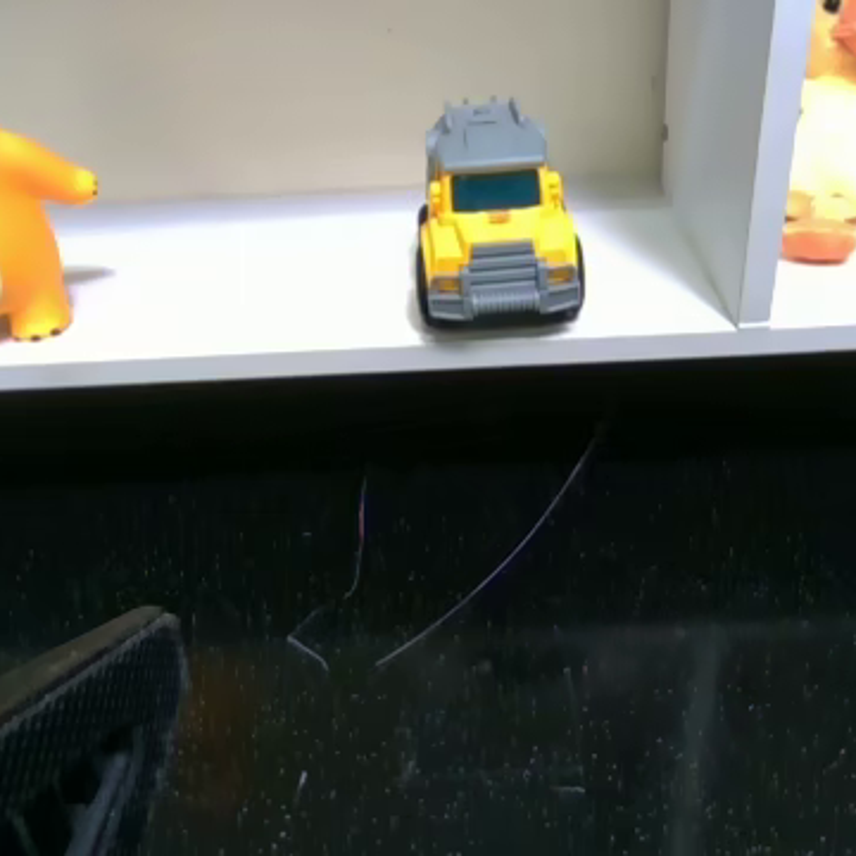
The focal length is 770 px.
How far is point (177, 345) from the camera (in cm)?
30.4
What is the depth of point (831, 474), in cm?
37.0
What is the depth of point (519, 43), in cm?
41.1
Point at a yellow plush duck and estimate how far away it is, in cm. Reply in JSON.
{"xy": [850, 167], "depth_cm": 34.4}
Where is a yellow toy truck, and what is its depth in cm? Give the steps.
Position in the image: (502, 250)
Edges: (490, 103), (502, 317)
Span in pixels = sqrt((502 - 490)^2 + (317 - 103)^2) = 214 px
Actual span: about 8.2 cm
Distance = focal length * actual span / span in pixels = 770 * 8.2 / 214 = 29.5 cm
